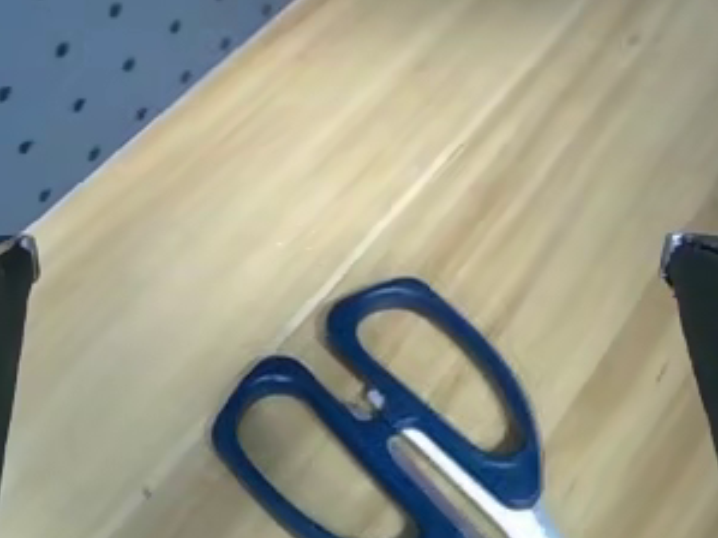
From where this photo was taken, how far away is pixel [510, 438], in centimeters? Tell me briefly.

Pixel [510, 438] sits 27.5 centimeters from the camera.

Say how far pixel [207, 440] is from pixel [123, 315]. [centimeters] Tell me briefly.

distance from pixel [207, 440] to pixel [123, 315] is roughly 5.1 centimeters

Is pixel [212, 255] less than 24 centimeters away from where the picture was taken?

Nope.

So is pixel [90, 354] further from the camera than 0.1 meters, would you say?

Yep.

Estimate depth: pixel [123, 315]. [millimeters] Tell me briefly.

The estimated depth of pixel [123, 315] from the camera is 294 millimeters.

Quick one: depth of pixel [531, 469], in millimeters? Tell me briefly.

The depth of pixel [531, 469] is 264 millimeters.

